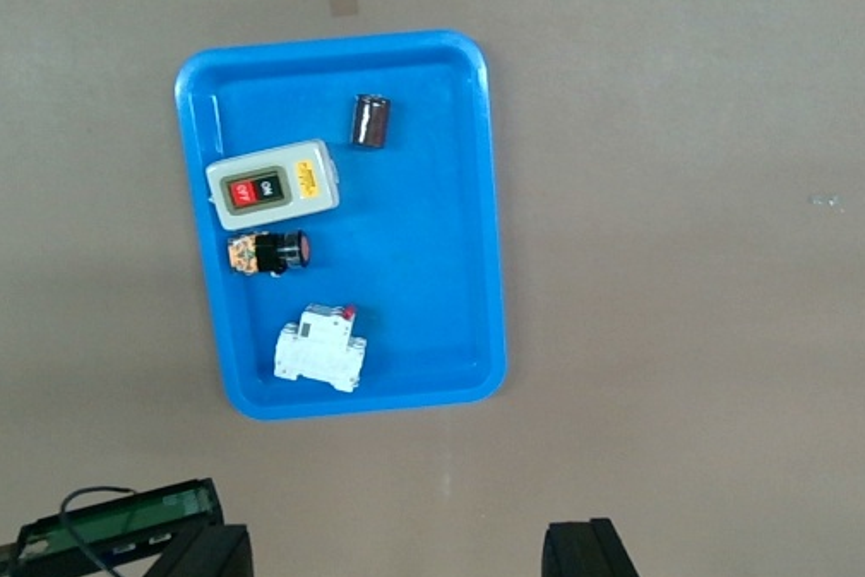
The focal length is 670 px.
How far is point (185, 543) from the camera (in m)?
0.187
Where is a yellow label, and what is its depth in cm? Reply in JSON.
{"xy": [307, 180], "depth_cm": 55.3}
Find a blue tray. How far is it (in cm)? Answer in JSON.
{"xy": [406, 249], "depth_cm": 61.9}
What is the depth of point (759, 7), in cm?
57.5
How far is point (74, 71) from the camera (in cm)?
57.4
